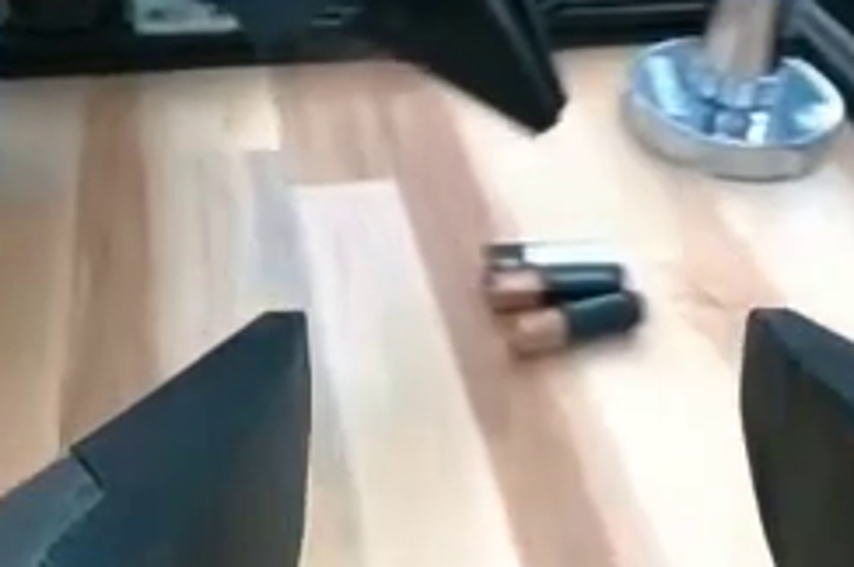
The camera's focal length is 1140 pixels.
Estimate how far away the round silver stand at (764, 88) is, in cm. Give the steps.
True size ≈ 7.3 cm
Edges: (703, 38), (831, 142)
Size in the image = √((831 − 703)² + (142 − 38)²) = 165 px
Depth = focal length × true size ÷ size in the image = 1140 × 7.3 ÷ 165 = 50.4 cm
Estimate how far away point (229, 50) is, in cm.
55.5
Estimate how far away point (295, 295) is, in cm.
41.8
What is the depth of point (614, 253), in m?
0.450
